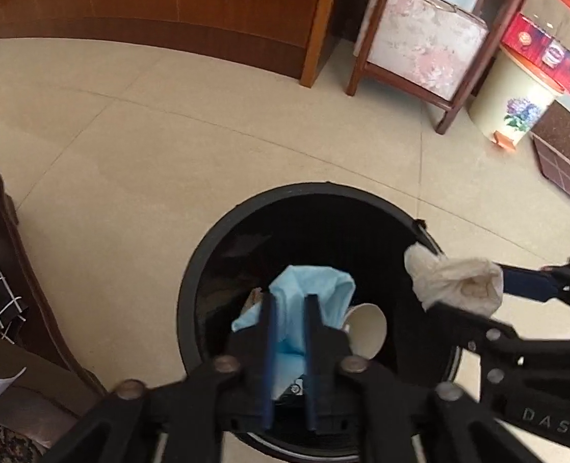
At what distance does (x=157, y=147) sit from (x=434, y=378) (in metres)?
0.623

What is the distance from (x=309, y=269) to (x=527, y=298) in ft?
0.419

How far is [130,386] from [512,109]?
105.1 cm

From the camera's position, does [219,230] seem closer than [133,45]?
Yes

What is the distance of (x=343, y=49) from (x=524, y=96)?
0.627m

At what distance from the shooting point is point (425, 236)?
0.909ft

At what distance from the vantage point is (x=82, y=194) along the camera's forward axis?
518 mm

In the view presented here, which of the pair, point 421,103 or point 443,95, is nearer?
point 443,95

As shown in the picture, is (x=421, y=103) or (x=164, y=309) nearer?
(x=164, y=309)

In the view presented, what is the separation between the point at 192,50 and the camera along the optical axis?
0.789m

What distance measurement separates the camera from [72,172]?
1.769ft

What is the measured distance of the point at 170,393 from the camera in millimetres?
72

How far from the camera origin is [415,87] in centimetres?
70.3

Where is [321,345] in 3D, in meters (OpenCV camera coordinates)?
(0.011, 0.035, 0.090)

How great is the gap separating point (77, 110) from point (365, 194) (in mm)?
751

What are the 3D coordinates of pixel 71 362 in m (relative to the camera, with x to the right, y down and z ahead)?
(-0.269, 0.167, 0.299)

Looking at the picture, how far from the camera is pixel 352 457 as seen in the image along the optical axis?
174mm

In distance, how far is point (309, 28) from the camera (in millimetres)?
640

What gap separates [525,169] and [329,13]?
787 millimetres

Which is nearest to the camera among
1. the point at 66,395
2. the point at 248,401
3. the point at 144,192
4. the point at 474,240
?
the point at 248,401

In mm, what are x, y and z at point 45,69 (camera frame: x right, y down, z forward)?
(-824, -549, 720)

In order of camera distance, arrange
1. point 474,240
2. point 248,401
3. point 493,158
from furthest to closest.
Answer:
point 493,158 → point 474,240 → point 248,401

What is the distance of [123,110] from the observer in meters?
0.644
